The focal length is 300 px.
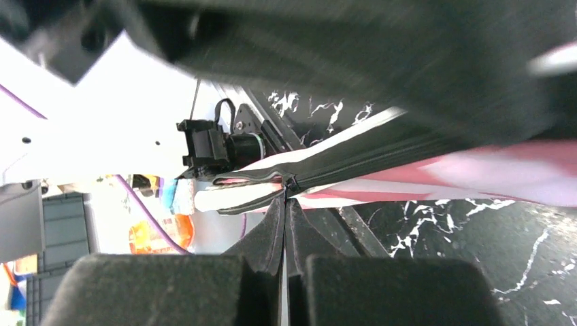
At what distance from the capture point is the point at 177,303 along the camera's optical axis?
0.030m

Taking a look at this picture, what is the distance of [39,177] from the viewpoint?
0.986 ft

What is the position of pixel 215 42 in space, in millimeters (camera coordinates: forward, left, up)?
(67, 17, 29)

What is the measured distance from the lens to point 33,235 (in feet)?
2.669

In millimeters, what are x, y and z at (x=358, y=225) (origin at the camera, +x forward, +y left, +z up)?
(348, -82, -70)

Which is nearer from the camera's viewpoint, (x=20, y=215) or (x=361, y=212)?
(x=361, y=212)

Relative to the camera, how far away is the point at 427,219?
27.7 centimetres

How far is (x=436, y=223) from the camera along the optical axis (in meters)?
0.270

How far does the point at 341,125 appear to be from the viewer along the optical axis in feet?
1.162

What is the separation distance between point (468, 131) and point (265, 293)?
5.4 cm

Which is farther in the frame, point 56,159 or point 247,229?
point 247,229

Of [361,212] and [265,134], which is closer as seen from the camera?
[361,212]

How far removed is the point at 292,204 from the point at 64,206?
9.609ft

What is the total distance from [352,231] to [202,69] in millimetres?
324

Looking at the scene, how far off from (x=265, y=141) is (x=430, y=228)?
287mm

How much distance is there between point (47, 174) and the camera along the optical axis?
30.1cm

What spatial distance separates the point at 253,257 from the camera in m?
0.076
